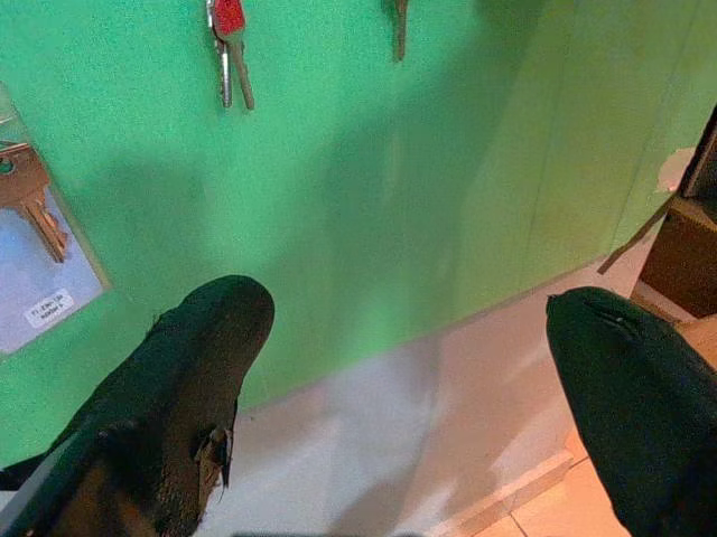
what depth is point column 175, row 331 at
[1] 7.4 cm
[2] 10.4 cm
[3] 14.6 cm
1
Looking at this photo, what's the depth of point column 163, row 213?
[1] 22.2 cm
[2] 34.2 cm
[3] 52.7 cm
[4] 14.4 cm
1
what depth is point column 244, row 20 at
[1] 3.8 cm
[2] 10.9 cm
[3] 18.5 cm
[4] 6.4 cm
3
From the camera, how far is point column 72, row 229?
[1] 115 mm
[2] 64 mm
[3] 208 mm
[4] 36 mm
3
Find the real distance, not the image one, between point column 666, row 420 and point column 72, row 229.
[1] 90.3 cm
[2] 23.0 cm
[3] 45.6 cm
2
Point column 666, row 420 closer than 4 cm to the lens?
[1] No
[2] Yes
1
